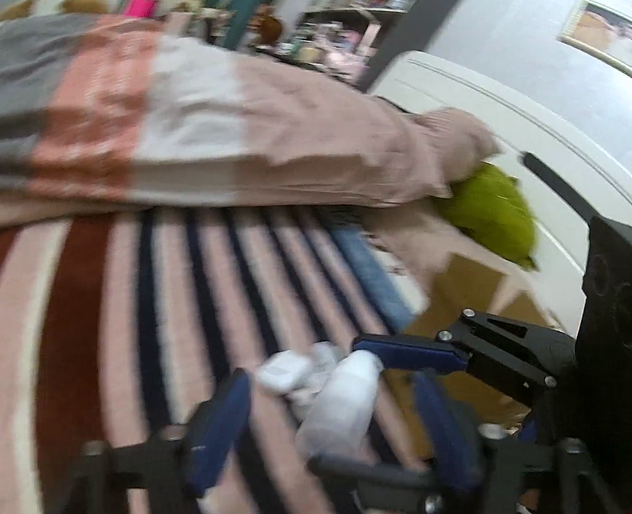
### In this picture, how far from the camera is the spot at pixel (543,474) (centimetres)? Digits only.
5.3

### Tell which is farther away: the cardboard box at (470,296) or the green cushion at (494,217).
green cushion

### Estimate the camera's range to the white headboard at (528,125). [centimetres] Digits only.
75.4

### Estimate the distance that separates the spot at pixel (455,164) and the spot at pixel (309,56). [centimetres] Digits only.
113.2

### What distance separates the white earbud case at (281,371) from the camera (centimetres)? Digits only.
27.7

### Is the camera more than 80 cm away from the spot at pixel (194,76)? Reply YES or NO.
NO

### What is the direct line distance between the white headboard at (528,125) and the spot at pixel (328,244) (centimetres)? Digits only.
84.1

